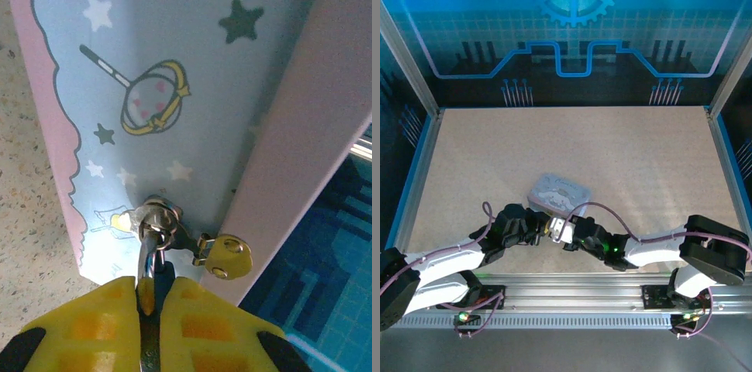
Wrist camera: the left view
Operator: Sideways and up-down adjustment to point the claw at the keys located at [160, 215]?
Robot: right by 0.003 m; up by 0.020 m
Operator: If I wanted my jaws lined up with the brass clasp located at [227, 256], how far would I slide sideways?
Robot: right by 0.023 m
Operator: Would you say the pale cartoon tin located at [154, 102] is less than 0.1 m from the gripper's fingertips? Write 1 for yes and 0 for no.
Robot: 1
